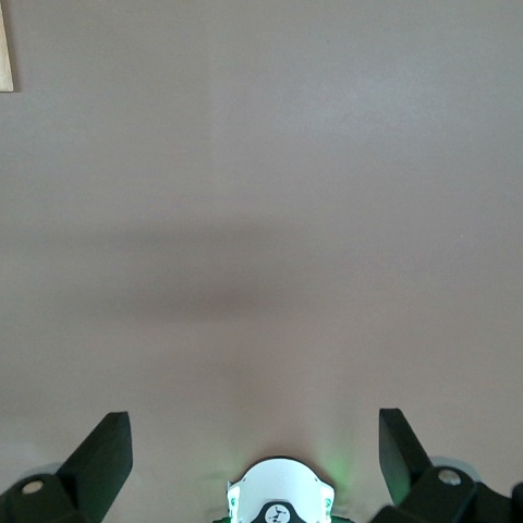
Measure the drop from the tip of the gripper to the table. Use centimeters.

The tips are 48.4cm up.

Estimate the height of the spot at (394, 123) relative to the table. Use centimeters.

It's 0.0cm up.

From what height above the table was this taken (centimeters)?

It's 62.8cm up.

